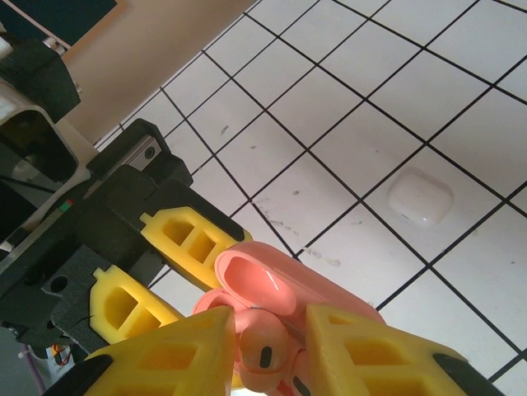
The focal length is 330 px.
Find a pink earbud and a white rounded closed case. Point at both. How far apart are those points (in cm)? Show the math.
Pink earbud: at (265, 351), depth ≈ 8.7 cm
White rounded closed case: at (420, 199), depth ≈ 35.3 cm
Difference across the image ≈ 17.6 cm
Depth difference = 35.3 - 8.7 = 26.6 cm
Distance = √(difference across the image² + depth difference²) = √(17.6² + 26.6²) = 31.9 cm
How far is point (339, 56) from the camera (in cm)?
46.5
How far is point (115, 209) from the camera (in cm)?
12.4
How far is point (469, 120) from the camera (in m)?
0.36
